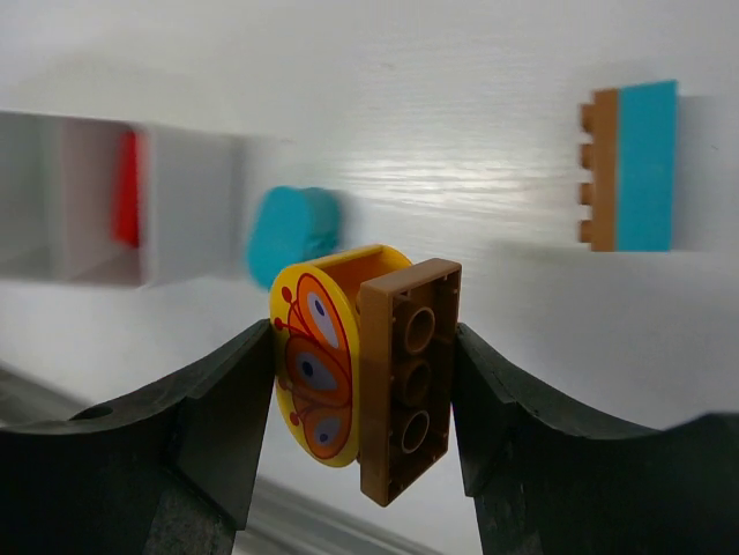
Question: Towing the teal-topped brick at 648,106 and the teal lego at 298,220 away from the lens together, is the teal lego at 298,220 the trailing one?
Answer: No.

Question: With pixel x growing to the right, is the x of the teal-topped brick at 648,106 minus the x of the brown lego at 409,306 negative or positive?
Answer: Positive.

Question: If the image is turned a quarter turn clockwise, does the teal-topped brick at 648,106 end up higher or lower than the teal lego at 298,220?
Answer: Lower.

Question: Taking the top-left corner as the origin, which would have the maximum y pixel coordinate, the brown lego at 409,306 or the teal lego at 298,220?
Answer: The brown lego.

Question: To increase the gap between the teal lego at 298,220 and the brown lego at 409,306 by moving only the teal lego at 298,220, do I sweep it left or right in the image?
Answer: Left.

